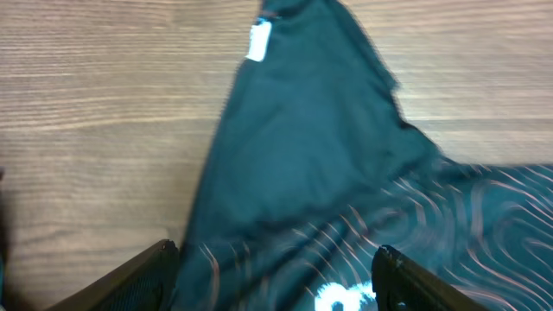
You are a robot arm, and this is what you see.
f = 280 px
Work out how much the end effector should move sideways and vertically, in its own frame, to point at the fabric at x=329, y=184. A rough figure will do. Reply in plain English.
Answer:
The alignment correction needed for the fabric at x=329, y=184 in the gripper's frame is 4 cm to the right and 5 cm down.
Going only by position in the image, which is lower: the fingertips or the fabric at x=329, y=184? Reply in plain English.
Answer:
In the image, the fingertips appear lower than the fabric at x=329, y=184.
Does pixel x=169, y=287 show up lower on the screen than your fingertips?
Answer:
Yes.
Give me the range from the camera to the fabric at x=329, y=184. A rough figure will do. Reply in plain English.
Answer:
In camera coordinates, the fabric at x=329, y=184 has a depth of 24 cm.
